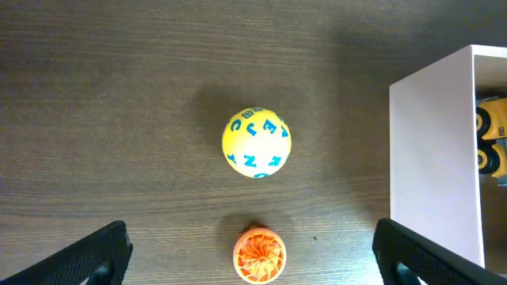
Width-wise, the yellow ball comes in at 62 millimetres.
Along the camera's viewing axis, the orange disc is 244 millimetres out.
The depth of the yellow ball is 220 millimetres.
